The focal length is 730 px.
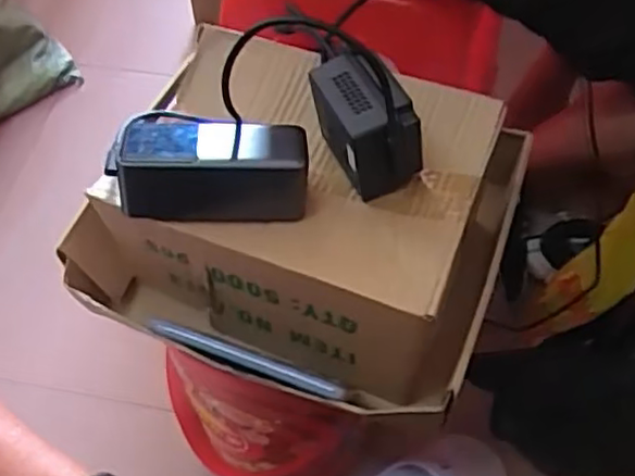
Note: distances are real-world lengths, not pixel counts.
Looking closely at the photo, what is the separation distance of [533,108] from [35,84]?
2.489 ft

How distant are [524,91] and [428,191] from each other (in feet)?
2.073

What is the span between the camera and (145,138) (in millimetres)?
491

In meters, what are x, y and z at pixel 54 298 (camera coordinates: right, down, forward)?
(-0.483, 0.111, 1.330)

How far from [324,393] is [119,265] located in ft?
0.706

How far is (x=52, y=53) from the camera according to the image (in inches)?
46.52

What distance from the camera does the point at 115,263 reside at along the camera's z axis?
24.25 inches

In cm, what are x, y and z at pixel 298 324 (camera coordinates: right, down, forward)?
(-1.4, 6.4, 54.1)

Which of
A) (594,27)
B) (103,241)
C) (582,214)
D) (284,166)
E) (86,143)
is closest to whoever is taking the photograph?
(284,166)

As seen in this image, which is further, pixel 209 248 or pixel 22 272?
pixel 22 272

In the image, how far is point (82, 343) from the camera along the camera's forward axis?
1.339 meters

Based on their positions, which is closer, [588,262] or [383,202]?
[383,202]

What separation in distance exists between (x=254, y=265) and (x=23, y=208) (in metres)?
0.936

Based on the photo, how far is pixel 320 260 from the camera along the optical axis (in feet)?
1.613

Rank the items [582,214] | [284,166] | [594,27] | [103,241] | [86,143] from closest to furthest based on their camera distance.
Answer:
[284,166], [103,241], [594,27], [582,214], [86,143]

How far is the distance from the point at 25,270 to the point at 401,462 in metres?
0.790

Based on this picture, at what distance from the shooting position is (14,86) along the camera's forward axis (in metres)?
1.128

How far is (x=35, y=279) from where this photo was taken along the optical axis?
130.8 cm

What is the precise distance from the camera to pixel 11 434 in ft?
1.121

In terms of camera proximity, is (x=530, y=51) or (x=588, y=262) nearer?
(x=588, y=262)

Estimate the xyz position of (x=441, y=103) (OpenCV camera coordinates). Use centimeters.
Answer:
(9.4, -10.1, 55.8)

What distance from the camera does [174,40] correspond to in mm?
1386
